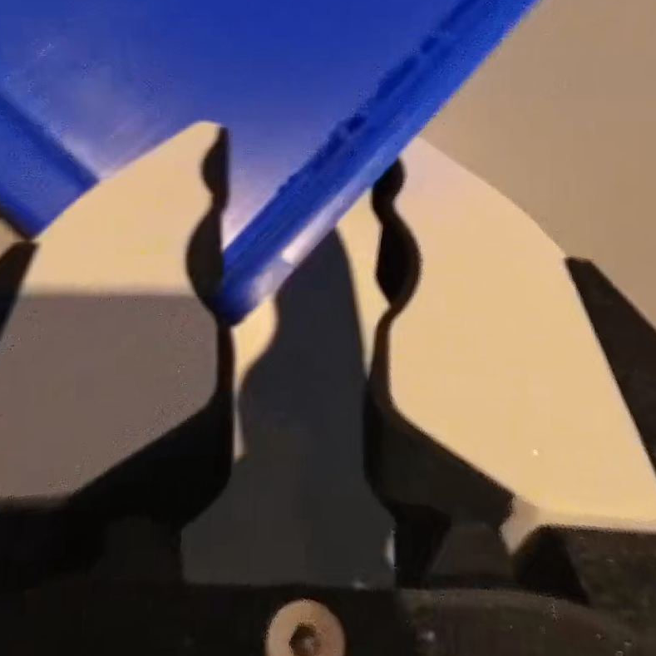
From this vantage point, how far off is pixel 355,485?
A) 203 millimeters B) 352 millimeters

A

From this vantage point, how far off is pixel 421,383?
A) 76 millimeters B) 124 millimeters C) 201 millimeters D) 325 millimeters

A

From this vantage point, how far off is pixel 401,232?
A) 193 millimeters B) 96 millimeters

B

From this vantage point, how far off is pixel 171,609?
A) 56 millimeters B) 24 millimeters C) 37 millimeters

A

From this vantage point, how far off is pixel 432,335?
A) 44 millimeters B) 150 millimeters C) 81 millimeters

C

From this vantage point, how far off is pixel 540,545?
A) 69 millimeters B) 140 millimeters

A

